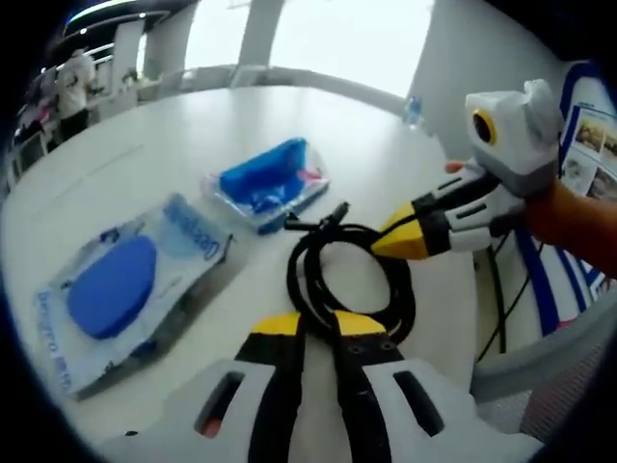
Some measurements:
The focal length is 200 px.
<question>Can you tell how far the surface at x=458, y=204 is from the camera? Use mm.</question>
<answer>145 mm</answer>
<question>Assess if the surface at x=444, y=259 is at a larger distance from the camera than the surface at x=335, y=161.</question>
<answer>no</answer>
<question>What depth would a depth sensor at the camera report for the surface at x=393, y=239? Use mm.</question>
<answer>151 mm</answer>
